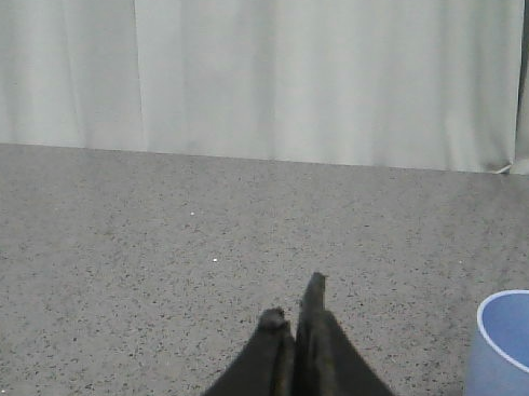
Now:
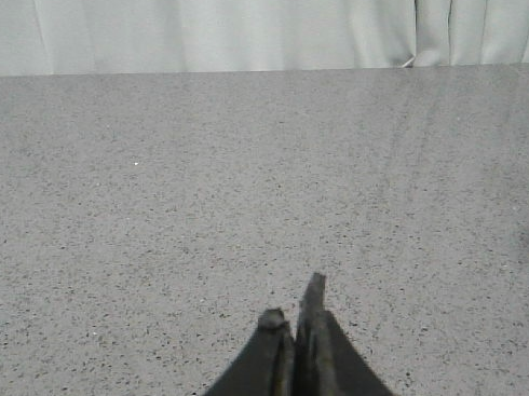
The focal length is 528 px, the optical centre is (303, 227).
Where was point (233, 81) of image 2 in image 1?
[319, 173]
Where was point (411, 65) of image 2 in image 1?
[507, 172]
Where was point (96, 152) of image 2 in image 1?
[176, 241]
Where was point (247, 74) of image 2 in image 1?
[334, 167]
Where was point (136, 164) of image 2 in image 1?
[214, 259]
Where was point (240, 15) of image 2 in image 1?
[334, 109]
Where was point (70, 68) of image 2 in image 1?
[163, 146]
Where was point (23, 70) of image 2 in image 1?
[119, 144]
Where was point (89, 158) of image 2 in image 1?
[168, 247]
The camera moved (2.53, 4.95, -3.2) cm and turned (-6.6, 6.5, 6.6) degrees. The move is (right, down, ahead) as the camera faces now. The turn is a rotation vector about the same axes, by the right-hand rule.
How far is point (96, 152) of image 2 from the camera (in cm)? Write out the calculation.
Same point in image 1: (176, 241)
Lens distortion: small
With the camera's turn undone = (176, 241) rotated by (6.6, -6.5, -6.6) degrees = (109, 198)
Parallax in y = 198 − 152 = 46 px
Pixels from centre = 198 − 227 = -29 px
Depth = (focal length × move down − pixels from centre × move ahead) ÷ parallax = (528 × 4.95 − (-29) × (-3.2)) ÷ 46 = (2613.6 − 92.8) ÷ 46 = 2520.8 ÷ 46 = 54.8 cm
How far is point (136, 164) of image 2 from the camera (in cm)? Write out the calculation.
Same point in image 1: (214, 259)
Lens distortion: small
With the camera's turn undone = (214, 259) rotated by (6.6, -6.5, -6.6) degrees = (152, 212)
Parallax in y = 212 − 164 = 48 px
Pixels from centre = 212 − 227 = -15 px
Depth = (focal length × move down − pixels from centre × move ahead) ÷ parallax = (528 × 4.95 − (-15) × (-3.2)) ÷ 48 = (2613.6 − 48) ÷ 48 = 2565.6 ÷ 48 = 53.4 cm
